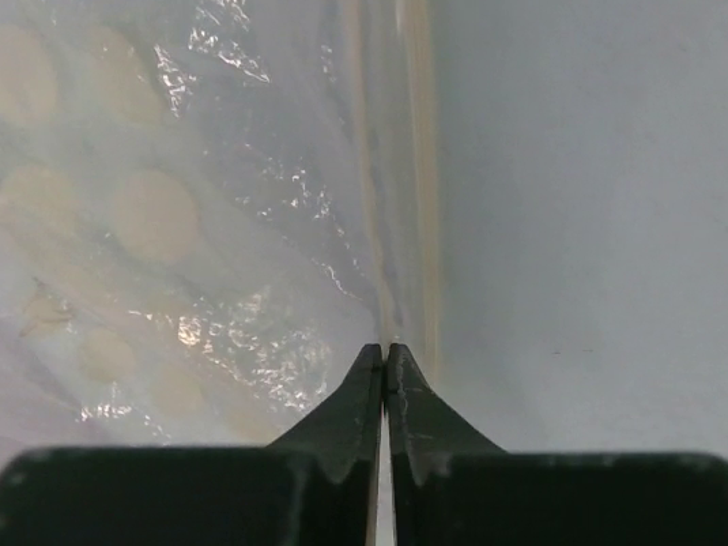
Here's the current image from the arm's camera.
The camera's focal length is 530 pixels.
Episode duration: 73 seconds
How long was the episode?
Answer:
73 seconds
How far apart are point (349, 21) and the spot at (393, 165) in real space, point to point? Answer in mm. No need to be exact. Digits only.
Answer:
31
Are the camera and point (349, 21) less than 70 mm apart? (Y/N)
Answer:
N
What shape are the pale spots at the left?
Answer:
Round or oval
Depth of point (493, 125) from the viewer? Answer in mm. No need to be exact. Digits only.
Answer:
105
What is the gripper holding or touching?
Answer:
It seems to be pinching the edge of a clear plastic sheet or bag.
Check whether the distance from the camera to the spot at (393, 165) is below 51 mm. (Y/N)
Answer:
N
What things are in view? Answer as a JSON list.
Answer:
["clear plastic sheet or bag", "black gripper jaws", "pale grey surface"]
